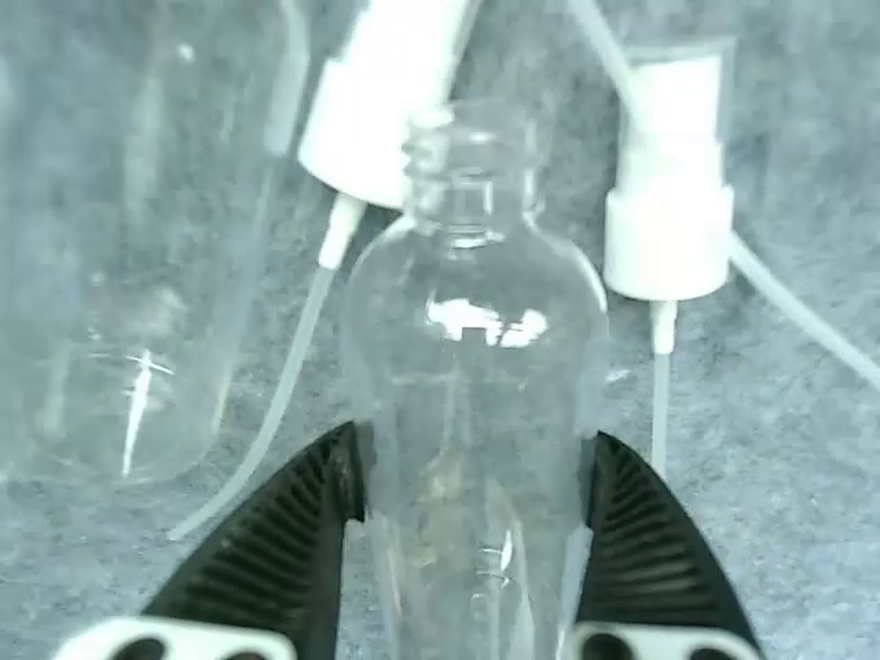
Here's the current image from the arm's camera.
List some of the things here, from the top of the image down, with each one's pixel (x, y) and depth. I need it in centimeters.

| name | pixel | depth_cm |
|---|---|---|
| white spray pump | [400, 58] | 9.9 |
| white spray pump | [671, 204] | 10.8 |

